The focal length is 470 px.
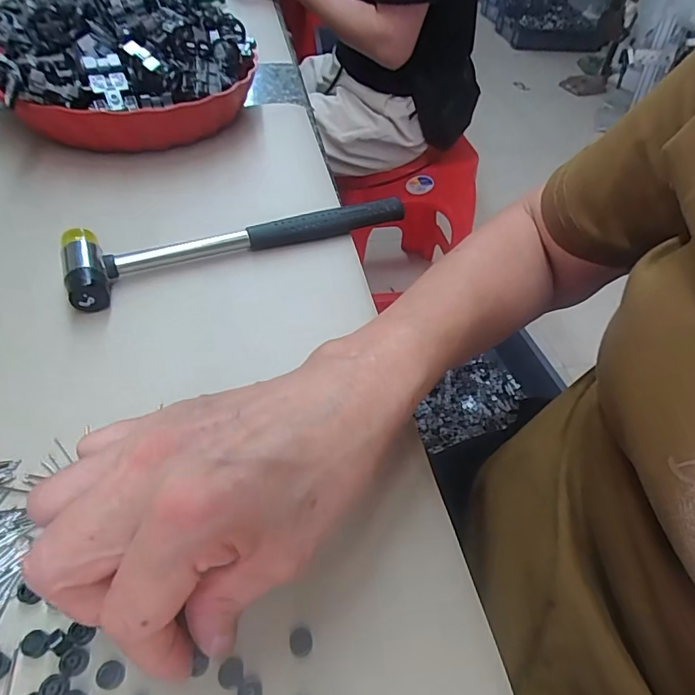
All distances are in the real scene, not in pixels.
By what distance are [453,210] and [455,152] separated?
16.4 cm

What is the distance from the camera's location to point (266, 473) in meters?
0.152

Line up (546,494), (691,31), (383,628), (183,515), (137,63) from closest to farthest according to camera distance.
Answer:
(183,515)
(383,628)
(546,494)
(137,63)
(691,31)

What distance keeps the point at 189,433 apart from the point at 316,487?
4.7 cm

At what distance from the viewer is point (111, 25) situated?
0.405 meters

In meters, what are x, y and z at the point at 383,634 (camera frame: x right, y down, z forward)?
(0.015, 0.118, 0.195)

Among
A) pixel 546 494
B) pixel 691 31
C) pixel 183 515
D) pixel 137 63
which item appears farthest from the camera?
pixel 691 31

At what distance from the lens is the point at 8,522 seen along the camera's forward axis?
0.212 m

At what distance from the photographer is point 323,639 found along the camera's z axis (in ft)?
0.630

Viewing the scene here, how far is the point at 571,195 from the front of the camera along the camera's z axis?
27.4 centimetres

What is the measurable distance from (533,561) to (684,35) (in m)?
2.758

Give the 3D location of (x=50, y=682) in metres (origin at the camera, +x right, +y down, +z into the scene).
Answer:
(-0.109, 0.123, 0.174)

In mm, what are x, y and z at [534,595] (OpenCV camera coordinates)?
(92, 122, 232)

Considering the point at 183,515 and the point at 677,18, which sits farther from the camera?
the point at 677,18

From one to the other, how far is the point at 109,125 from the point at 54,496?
1.129 ft

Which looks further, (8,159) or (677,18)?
(677,18)

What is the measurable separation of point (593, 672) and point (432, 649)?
0.070m

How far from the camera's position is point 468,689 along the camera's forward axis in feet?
0.600

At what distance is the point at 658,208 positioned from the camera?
24.0cm

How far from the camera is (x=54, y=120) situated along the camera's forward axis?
38.8cm

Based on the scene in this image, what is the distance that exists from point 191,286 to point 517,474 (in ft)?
0.790

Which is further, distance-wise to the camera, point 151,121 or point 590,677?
point 151,121

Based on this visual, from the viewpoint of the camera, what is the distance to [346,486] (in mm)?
168
